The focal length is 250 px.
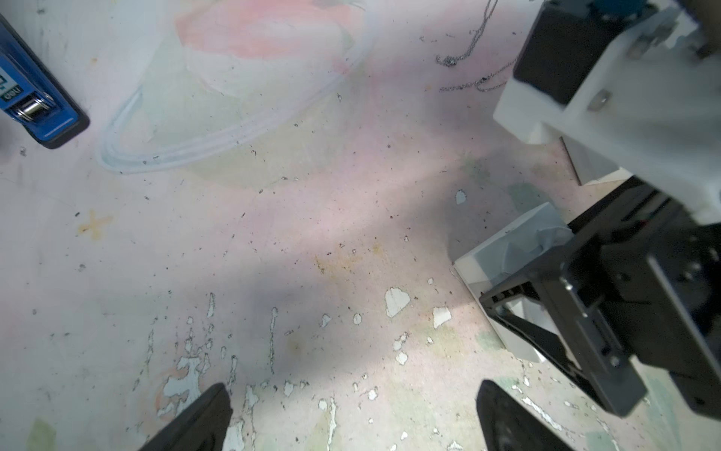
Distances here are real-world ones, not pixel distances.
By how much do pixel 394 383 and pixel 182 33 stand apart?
329 millimetres

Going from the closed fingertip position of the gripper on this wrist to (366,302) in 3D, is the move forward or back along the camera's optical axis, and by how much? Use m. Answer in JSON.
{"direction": "forward", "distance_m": 0.091}

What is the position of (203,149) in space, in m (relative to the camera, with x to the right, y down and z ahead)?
(-0.120, -0.070, 0.204)

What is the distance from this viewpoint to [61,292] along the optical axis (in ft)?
0.562

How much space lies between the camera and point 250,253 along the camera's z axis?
187mm

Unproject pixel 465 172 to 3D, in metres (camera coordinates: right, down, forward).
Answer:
(0.098, -0.056, 0.219)

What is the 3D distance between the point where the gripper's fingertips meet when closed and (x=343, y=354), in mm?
86

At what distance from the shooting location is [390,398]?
6.81 inches

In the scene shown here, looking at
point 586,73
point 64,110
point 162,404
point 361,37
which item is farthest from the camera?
point 361,37

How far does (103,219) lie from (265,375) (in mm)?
159

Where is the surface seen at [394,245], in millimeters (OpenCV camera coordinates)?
(32, 3, 198)

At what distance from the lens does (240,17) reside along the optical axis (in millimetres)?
238

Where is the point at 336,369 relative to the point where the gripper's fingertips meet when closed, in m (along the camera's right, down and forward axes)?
(-0.011, 0.032, 0.080)

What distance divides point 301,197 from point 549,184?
21.6 cm

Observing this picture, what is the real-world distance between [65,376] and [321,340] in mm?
163

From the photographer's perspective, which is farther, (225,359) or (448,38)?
(448,38)

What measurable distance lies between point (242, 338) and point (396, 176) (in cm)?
16.4

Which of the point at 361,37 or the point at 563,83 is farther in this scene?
the point at 361,37

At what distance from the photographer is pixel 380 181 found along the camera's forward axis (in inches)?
8.26

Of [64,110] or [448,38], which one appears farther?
[448,38]

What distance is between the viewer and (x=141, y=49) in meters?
0.221

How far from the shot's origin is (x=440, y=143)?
22.4 cm

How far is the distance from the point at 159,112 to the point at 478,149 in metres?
0.273

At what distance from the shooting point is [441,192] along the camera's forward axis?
0.697 ft

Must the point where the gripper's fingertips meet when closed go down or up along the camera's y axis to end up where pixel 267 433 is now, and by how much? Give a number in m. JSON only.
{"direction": "down", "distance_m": 0.065}

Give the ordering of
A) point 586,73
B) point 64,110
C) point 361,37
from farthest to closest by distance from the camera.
point 361,37, point 64,110, point 586,73

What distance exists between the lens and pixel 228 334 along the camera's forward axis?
174 mm
